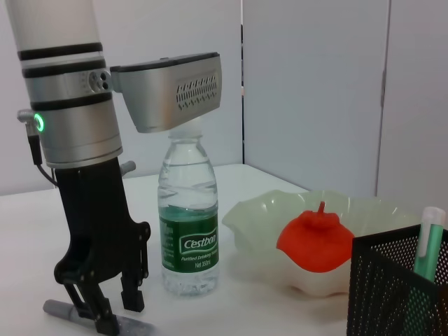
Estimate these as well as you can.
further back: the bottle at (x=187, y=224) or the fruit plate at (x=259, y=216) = fruit plate
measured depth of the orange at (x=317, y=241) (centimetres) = 43
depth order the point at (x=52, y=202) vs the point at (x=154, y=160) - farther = point at (x=154, y=160)
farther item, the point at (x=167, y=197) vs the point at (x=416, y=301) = point at (x=167, y=197)
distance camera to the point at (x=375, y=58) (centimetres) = 58
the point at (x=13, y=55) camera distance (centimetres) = 72
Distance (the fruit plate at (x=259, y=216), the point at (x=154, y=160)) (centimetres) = 40
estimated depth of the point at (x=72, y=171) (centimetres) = 30
